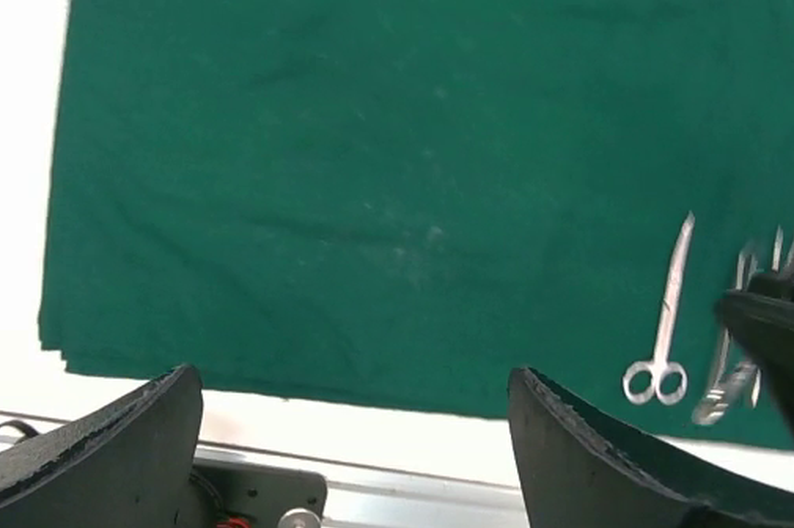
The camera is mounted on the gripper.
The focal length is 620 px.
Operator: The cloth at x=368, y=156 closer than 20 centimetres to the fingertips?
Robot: no
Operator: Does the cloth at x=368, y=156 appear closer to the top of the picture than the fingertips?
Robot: yes
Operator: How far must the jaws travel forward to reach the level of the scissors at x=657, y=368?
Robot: 16.8 centimetres
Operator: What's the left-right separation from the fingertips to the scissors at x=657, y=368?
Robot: right by 20.5 centimetres
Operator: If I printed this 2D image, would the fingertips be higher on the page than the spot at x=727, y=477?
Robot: yes
